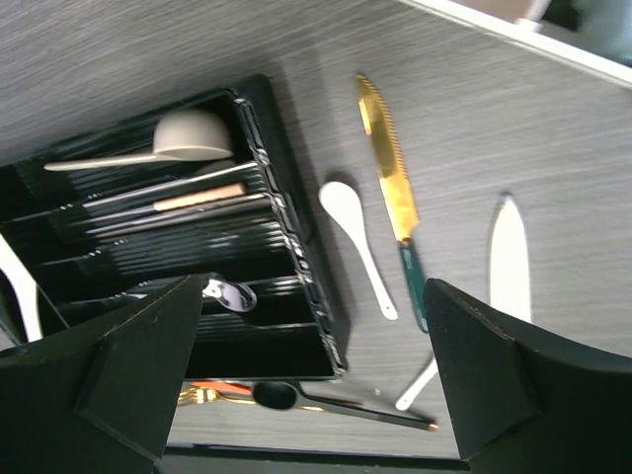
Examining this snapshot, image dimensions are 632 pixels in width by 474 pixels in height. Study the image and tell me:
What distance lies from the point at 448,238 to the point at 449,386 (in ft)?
0.531

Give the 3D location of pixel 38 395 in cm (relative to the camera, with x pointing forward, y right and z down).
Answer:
(6.4, -4.6, 2.6)

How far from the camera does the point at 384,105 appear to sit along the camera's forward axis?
23.4cm

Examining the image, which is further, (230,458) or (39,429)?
(230,458)

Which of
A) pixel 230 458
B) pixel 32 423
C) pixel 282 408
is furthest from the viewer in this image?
pixel 230 458

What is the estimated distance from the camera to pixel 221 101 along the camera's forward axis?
0.756 ft

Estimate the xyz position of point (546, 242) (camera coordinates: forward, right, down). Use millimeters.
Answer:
(253, 151, 4)

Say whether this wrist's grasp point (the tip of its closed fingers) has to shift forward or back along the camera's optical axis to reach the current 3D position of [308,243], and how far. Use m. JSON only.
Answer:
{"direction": "forward", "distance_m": 0.113}

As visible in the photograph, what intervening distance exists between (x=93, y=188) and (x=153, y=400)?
259mm

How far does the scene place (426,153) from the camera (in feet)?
0.797

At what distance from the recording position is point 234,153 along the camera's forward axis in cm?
25.3

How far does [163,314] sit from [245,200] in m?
0.174

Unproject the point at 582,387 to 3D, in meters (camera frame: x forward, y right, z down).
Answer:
(0.061, 0.042, 0.024)

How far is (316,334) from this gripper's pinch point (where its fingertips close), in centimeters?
16.9

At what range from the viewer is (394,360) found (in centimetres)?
33.6

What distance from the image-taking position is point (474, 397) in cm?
10.2

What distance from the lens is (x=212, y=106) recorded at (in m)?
0.231

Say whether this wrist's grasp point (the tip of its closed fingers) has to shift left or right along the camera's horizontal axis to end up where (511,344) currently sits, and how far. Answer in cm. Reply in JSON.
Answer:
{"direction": "right", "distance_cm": 4.5}

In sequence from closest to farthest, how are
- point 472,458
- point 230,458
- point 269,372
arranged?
1. point 472,458
2. point 269,372
3. point 230,458

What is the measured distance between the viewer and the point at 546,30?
130mm

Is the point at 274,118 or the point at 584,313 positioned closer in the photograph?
the point at 274,118

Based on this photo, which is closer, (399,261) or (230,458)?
(399,261)

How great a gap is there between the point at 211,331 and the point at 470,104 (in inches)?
11.16

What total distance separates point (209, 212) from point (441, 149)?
17.1cm

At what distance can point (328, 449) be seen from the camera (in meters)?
0.424

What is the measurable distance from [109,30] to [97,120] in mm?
67

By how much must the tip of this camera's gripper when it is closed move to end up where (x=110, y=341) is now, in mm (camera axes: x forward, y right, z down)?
(-64, -43, 5)
